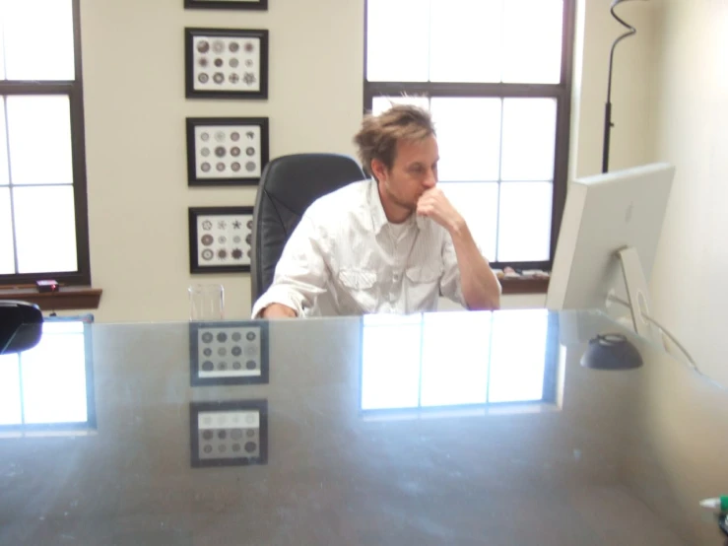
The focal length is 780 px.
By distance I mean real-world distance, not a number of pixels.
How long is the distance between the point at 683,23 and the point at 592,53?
0.37 metres

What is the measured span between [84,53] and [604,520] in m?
2.79

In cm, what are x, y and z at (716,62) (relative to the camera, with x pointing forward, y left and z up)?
(293, -132, 79)

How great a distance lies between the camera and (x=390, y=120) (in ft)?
6.82

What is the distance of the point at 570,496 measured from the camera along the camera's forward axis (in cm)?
78

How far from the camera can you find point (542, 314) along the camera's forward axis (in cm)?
158

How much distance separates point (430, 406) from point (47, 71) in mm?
2560

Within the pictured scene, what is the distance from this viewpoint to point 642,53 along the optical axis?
3.37 meters

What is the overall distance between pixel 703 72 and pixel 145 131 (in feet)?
7.12

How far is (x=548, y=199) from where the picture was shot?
3.54 m

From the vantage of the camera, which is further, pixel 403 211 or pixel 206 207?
pixel 206 207

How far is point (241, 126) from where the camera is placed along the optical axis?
3.10 m

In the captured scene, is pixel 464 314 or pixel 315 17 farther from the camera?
pixel 315 17

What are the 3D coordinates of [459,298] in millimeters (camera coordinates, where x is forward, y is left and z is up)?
(2182, -266, -70)

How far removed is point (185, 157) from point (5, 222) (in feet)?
2.49

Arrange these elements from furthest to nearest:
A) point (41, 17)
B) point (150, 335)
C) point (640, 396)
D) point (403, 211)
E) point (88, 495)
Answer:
point (41, 17) → point (403, 211) → point (150, 335) → point (640, 396) → point (88, 495)

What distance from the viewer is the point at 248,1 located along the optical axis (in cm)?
302

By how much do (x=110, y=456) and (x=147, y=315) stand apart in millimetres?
2368

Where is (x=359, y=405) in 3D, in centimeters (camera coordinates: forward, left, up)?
(104, 1, -18)

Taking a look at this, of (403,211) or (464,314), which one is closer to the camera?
(464,314)

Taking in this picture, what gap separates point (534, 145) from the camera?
3.47 metres

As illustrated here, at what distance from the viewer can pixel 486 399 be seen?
1.08m

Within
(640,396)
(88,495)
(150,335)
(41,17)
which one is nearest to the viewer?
(88,495)
